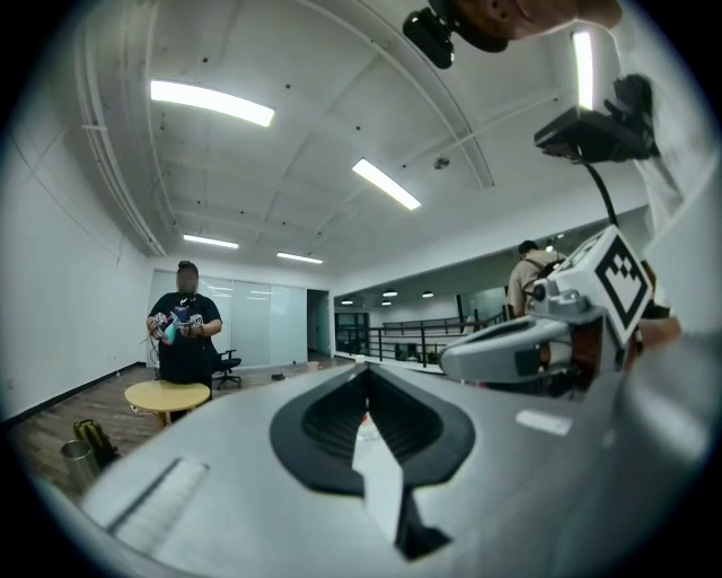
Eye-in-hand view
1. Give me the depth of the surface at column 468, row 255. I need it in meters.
Roughly 2.81 meters.
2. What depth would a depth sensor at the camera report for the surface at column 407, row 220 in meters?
Roughly 3.75 meters.
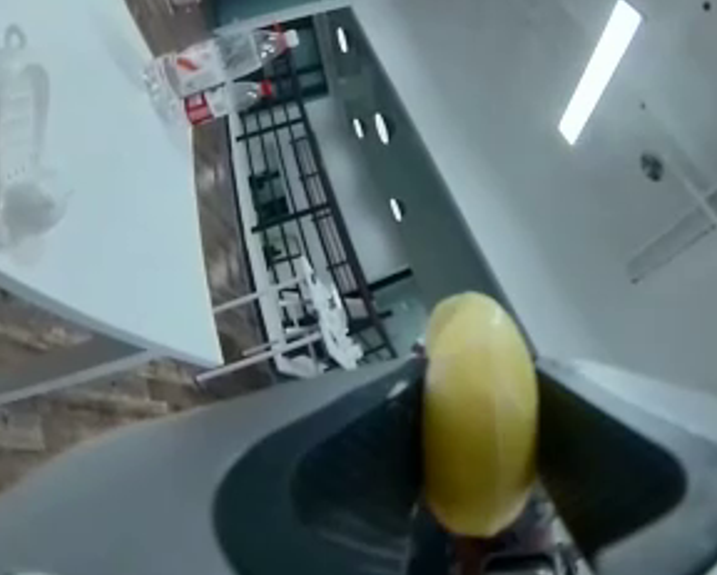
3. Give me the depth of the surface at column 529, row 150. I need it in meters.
Roughly 3.67 meters.
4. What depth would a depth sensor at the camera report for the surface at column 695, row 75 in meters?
Roughly 1.59 meters.
